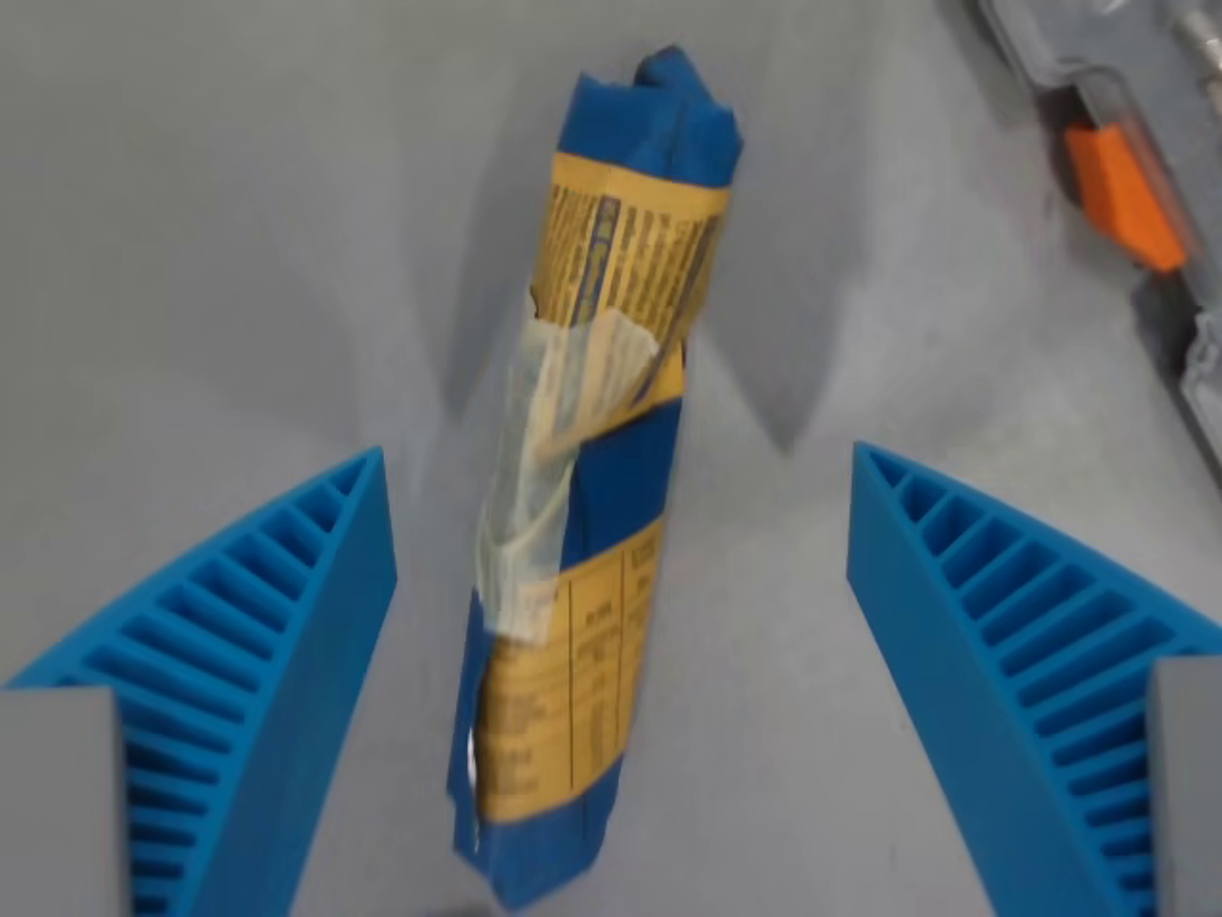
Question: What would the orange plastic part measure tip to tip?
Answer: 2.7 cm.

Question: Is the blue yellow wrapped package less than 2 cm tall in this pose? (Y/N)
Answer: N.

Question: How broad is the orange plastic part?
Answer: 1.1 cm.

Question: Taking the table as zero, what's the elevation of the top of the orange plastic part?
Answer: 1.9 cm.

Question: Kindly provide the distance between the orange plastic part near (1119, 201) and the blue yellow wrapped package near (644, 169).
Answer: 8.1 cm.

